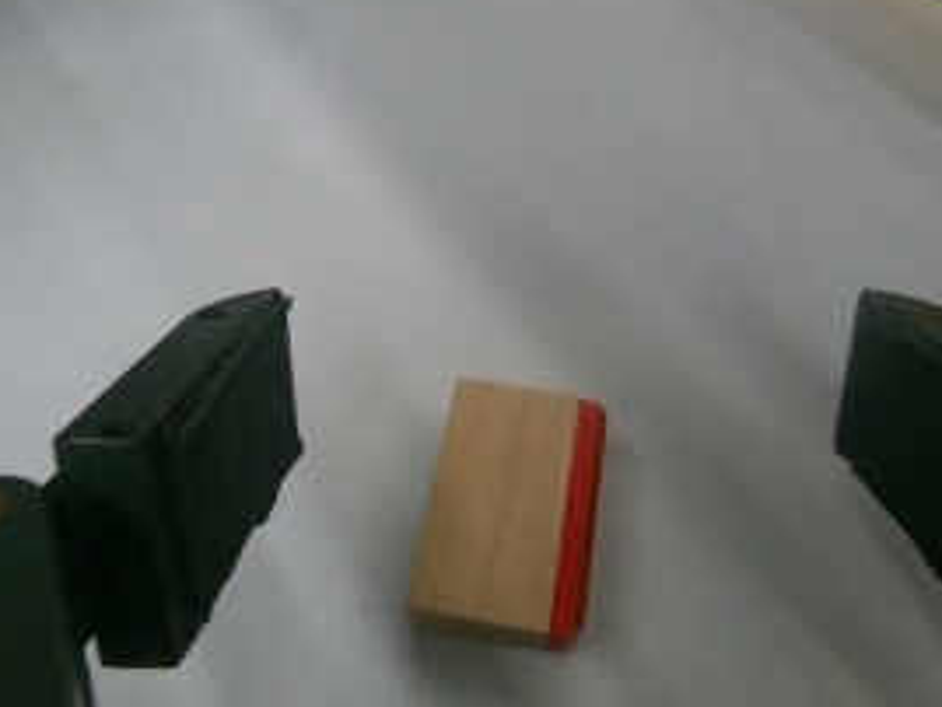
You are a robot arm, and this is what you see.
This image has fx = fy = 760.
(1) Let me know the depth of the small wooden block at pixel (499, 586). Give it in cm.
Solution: 10 centimeters
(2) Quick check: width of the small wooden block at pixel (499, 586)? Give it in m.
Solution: 0.02 meters
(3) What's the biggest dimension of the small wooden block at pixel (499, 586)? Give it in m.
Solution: 0.04 meters
